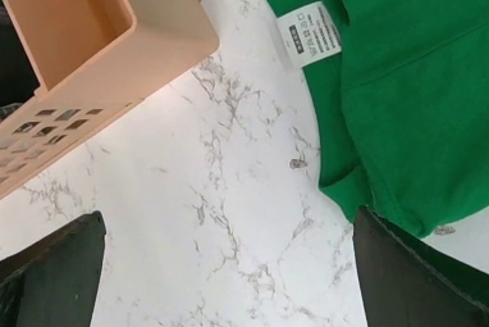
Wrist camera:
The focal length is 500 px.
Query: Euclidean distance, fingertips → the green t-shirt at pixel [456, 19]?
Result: 16.7 cm
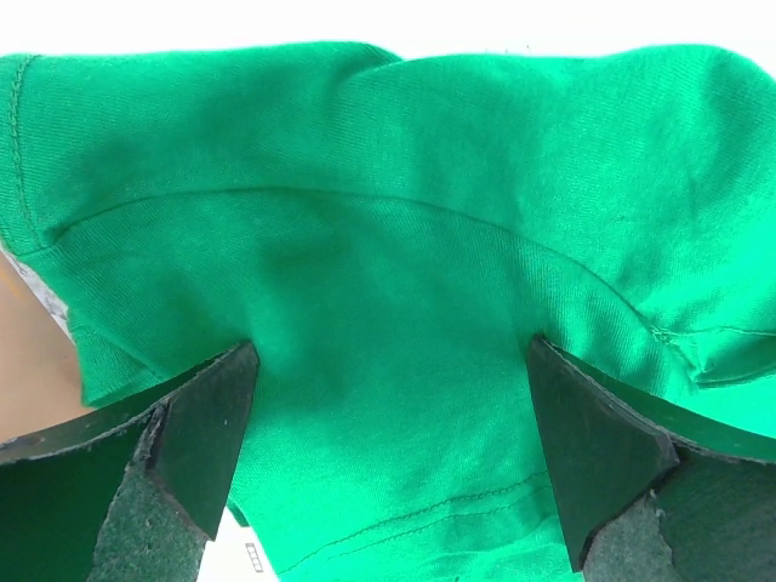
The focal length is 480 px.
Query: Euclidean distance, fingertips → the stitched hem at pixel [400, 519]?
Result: 6.9 cm
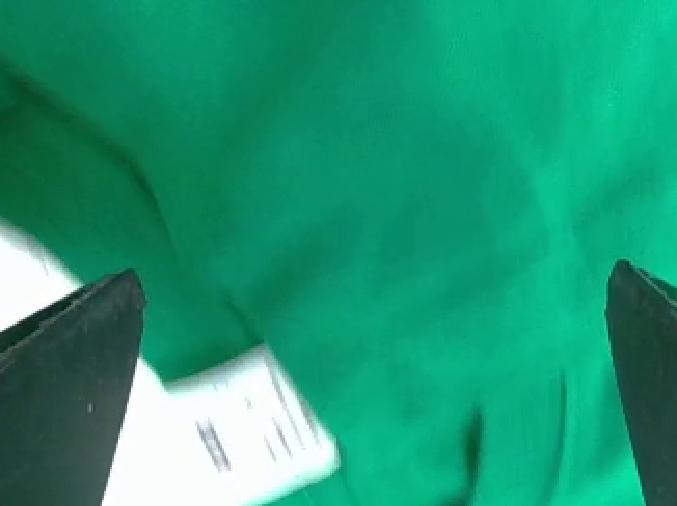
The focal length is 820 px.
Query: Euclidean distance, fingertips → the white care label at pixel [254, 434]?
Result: 5.8 cm
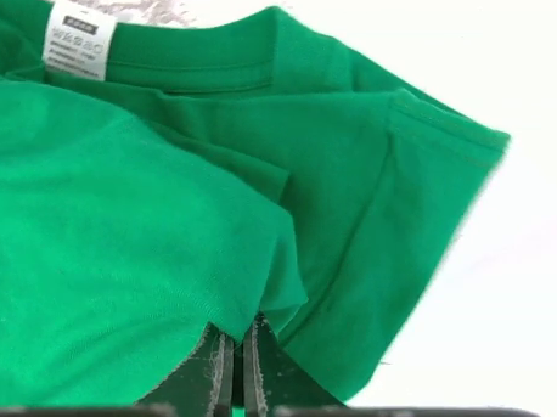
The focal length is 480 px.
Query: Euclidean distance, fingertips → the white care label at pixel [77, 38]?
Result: 13.9 cm
